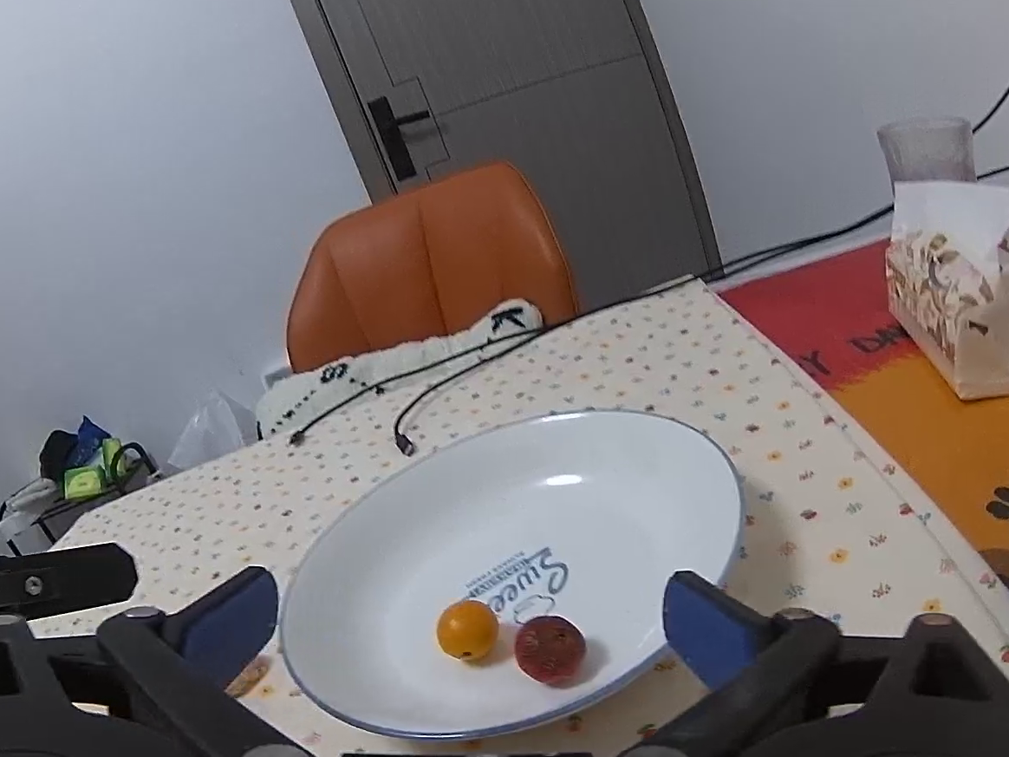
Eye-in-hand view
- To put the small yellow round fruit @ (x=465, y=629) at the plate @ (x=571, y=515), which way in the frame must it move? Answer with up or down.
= up
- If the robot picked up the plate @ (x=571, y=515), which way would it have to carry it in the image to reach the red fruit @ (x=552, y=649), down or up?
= down
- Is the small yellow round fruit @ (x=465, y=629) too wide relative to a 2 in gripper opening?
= Nope
